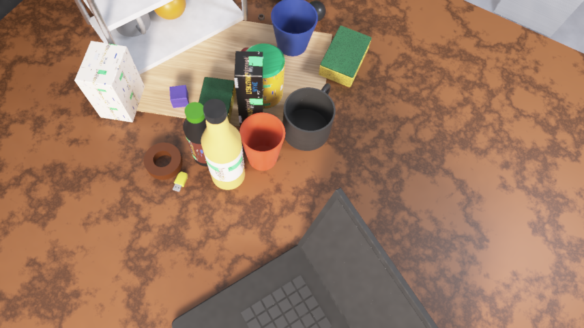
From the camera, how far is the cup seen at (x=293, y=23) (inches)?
35.0 inches
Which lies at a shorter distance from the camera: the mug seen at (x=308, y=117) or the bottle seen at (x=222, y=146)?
The bottle
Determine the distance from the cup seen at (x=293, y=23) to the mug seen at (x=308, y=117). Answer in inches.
8.3 inches
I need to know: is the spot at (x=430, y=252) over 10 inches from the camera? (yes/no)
Yes
